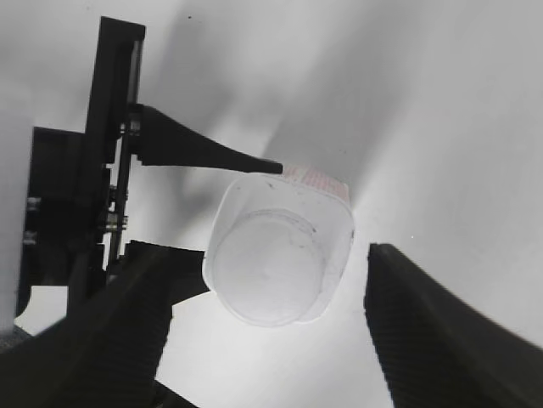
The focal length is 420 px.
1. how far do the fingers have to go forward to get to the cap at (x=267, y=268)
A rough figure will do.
2 centimetres
